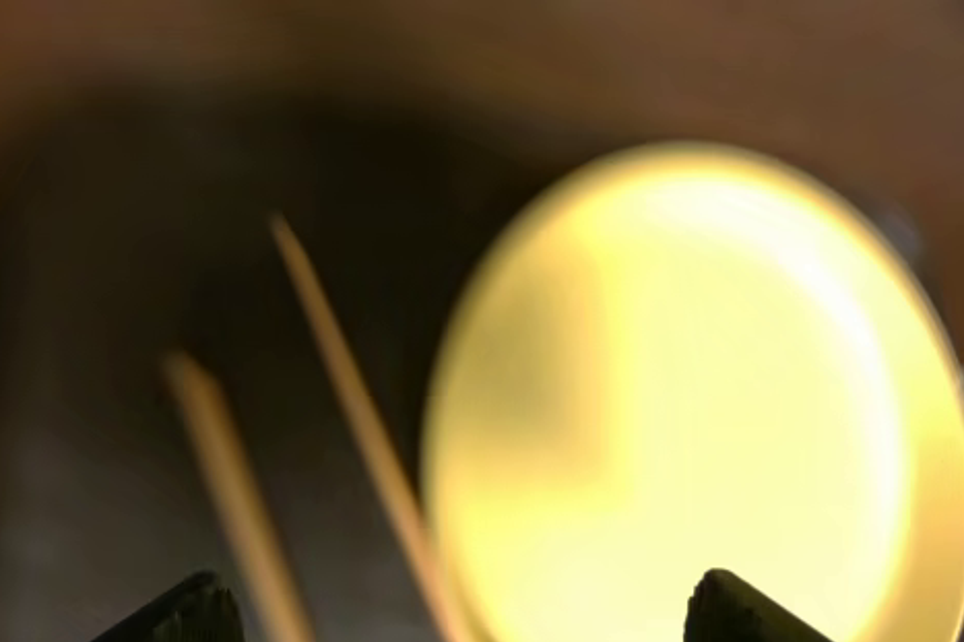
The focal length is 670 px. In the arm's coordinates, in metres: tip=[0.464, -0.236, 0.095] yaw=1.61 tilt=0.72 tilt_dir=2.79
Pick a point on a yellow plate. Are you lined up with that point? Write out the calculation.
Yellow plate: at (698, 415)
Where the gripper would land if it went straight down: (340, 559)
Gap right in the image ≈ 0.117 m
Gap up in the image ≈ 0.045 m
Image right, in the arm's axes = (cos(yaw), sin(yaw)) = (cos(1.61), sin(1.61)) = (-0.039, 0.999)
Image up, in the arm's axes = (-sin(yaw), cos(yaw)) = (-0.999, -0.039)
Move = gap right × image right + gap up × image up = 0.117 × (-0.039, 0.999) + 0.045 × (-0.999, -0.039) = (-0.050, 0.115) m
Target = tip + move = (0.464, -0.236) + (-0.050, 0.115) = (0.414, -0.121) m
Length of the move = √((-0.050)² + 0.115²) = 0.125 m
Lined up (within 0.02 m)? 0.125 ≥ 0.02, so no
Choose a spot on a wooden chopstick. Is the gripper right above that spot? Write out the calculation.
Wooden chopstick: at (339, 362)
Where the gripper would land if it went straight down: (340, 559)
Gap right in the image ≈ -0.003 m
Gap up in the image ≈ 0.055 m
Image right, in the arm's axes = (cos(yaw), sin(yaw)) = (cos(1.61), sin(1.61)) = (-0.039, 0.999)
Image up, in the arm's axes = (-sin(yaw), cos(yaw)) = (-0.999, -0.039)
Move = gap right × image right + gap up × image up = -0.003 × (-0.039, 0.999) + 0.055 × (-0.999, -0.039) = (-0.055, -0.005) m
Target = tip + move = (0.464, -0.236) + (-0.055, -0.005) = (0.409, -0.241) m
Length of the move = √((-0.055)² + (-0.005)²) = 0.055 m
Lined up (within 0.02 m)? 0.055 ≥ 0.02, so no
